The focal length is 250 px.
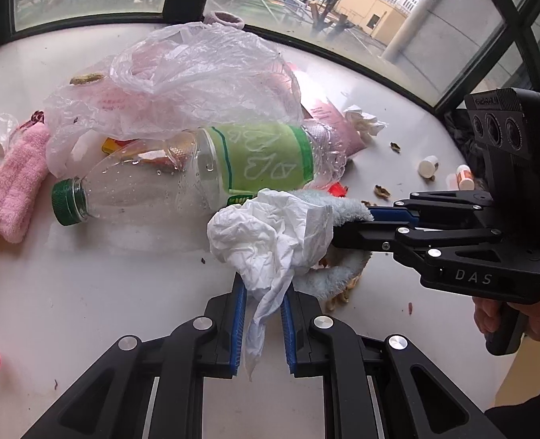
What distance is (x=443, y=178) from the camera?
0.417 meters

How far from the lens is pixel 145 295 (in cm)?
14.6

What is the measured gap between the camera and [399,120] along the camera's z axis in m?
0.455

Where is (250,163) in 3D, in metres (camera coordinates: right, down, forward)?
(-0.012, -0.035, 0.148)

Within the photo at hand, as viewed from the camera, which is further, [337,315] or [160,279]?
[337,315]

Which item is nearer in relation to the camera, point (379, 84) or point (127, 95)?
point (127, 95)

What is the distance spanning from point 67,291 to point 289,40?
1.848 feet

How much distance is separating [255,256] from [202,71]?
4.36 inches

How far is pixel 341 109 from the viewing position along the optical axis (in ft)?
1.187

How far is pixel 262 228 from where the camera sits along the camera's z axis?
4.11 inches

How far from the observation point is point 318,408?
146 mm

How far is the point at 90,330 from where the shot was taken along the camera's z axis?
118 millimetres

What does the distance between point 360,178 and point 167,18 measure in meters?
0.459

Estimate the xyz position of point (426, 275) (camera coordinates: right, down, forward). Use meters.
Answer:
(0.075, 0.027, 0.099)

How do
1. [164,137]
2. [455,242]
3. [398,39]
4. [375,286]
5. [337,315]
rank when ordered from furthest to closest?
[398,39], [375,286], [337,315], [164,137], [455,242]

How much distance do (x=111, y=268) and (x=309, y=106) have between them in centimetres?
25.3

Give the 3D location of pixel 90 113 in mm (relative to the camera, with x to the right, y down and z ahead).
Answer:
(-115, -68, 115)

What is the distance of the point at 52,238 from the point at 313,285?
191 mm

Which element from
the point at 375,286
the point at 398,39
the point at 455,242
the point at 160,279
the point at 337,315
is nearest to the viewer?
the point at 455,242

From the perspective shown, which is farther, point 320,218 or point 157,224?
point 157,224

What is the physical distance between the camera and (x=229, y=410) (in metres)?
0.127

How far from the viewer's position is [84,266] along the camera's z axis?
0.135 m

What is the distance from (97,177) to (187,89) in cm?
8.1
